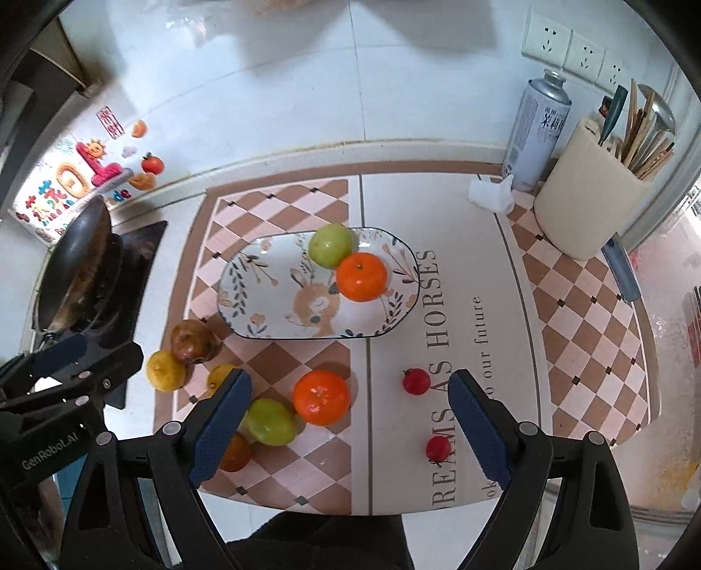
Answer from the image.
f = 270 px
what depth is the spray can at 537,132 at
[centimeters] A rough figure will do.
30 centimetres
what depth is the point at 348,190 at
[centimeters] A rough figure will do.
45 centimetres
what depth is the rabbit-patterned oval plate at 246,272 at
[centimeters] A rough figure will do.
39 centimetres
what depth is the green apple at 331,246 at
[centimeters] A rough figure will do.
34 centimetres
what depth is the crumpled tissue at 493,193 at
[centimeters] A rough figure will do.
40 centimetres
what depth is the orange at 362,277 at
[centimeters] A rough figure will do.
32 centimetres
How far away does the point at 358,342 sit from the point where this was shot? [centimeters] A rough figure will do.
34 centimetres
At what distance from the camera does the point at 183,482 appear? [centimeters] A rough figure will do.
5 centimetres
